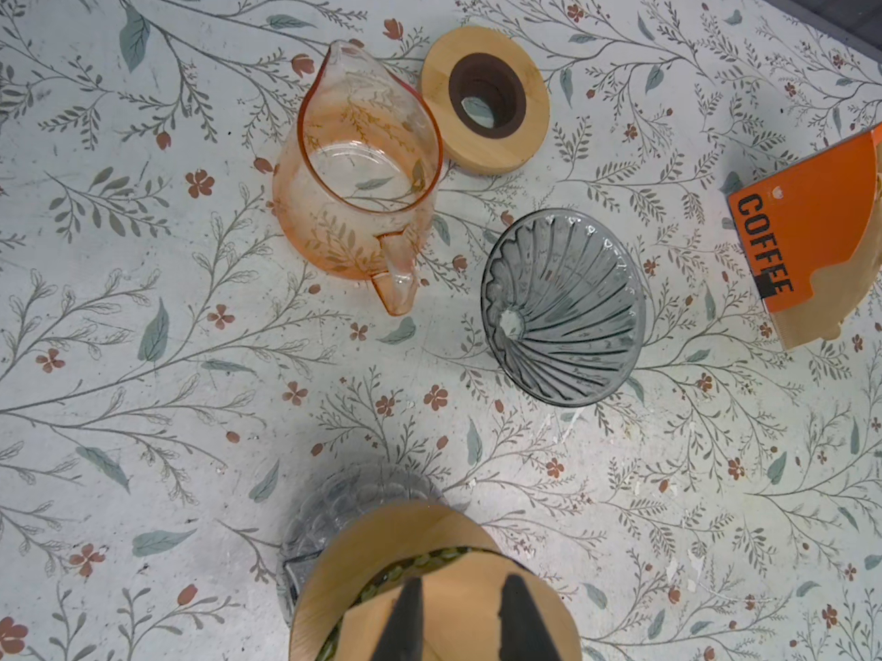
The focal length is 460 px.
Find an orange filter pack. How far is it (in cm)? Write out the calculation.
Location: (812, 218)
Endpoints: (809, 157), (871, 286)
Apparent size = √((871 − 809)² + (286 − 157)²) = 143 px
Real size ≈ 10.7 cm
Distance = focal length × real size / apparent size = 460 × 10.7 / 143 = 34.4 cm
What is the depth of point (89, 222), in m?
0.266
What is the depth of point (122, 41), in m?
0.282
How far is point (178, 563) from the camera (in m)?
0.263
